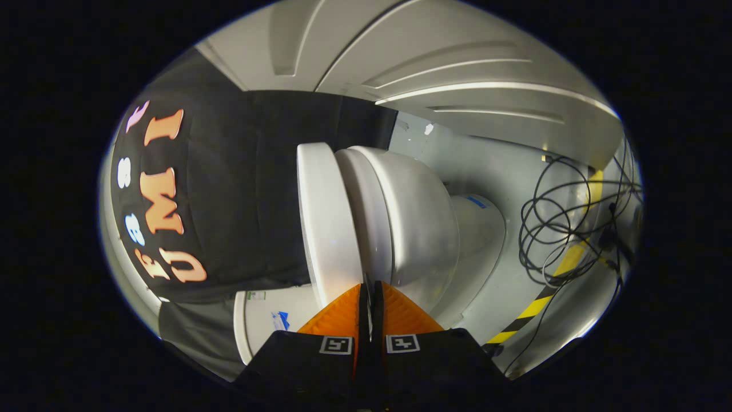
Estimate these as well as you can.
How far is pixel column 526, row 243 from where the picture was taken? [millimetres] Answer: 278 millimetres
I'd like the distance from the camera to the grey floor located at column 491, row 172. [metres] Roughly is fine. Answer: 0.38 metres
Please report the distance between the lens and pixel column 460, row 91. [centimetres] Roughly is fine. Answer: 14 centimetres
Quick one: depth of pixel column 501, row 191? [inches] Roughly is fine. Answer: 14 inches
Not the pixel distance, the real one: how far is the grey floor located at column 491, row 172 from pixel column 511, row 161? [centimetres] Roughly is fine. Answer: 7 centimetres
